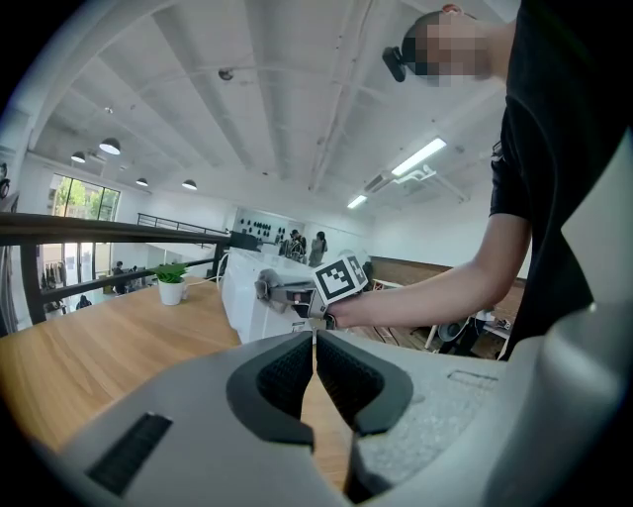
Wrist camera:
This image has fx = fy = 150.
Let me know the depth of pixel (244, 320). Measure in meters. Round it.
0.34
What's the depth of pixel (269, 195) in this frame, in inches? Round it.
201
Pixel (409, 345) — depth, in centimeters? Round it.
199
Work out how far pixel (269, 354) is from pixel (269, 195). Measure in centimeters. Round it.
575
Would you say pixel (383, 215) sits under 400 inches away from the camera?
Yes
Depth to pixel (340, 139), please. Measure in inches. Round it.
105
